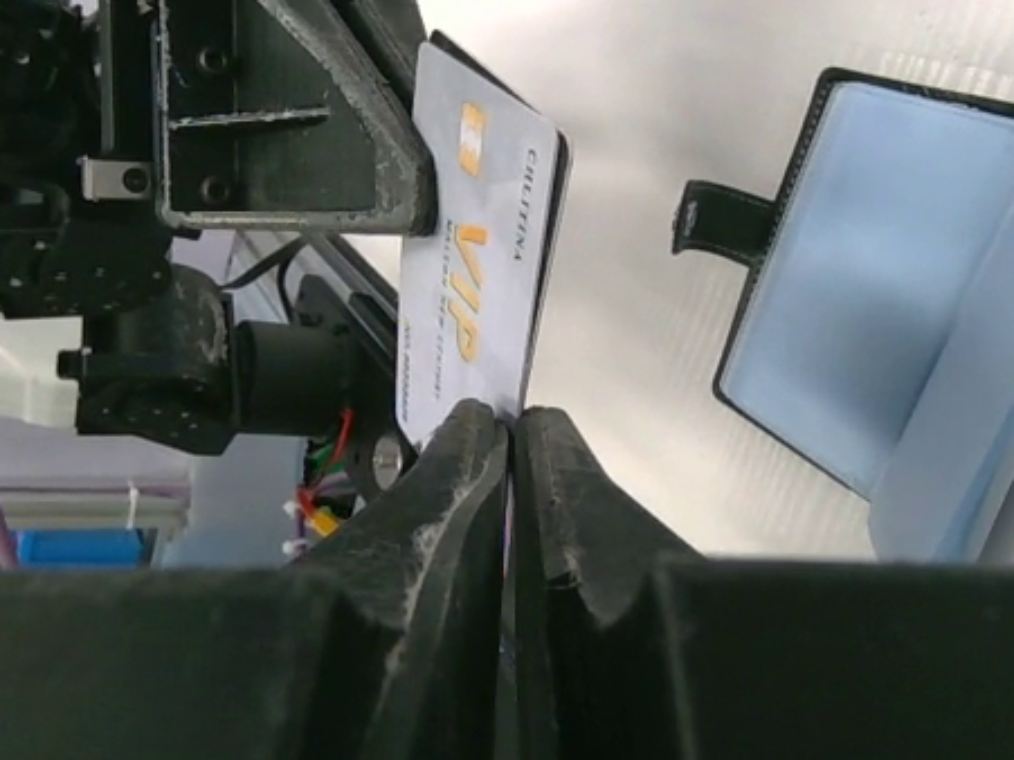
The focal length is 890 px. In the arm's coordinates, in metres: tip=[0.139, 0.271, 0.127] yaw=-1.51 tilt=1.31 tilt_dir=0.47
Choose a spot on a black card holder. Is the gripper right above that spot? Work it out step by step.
Black card holder: pixel (729, 223)
Where the gripper would land: (894, 447)
Gap right in the image ≈ -0.053 m
Gap up in the image ≈ 0.070 m
Image right, in the arm's axes = (cos(yaw), sin(yaw)) = (cos(-1.51), sin(-1.51)) = (0.061, -0.998)
Image up, in the arm's axes = (-sin(yaw), cos(yaw)) = (0.998, 0.061)
Move = gap right × image right + gap up × image up = -0.053 × (0.061, -0.998) + 0.070 × (0.998, 0.061) = (0.067, 0.057) m
New position = tip + move = (0.139, 0.271) + (0.067, 0.057) = (0.206, 0.328) m
Distance to move = √(0.067² + 0.057²) = 0.088 m
Lined up (within 0.02 m)? 0.088 ≥ 0.02, so no
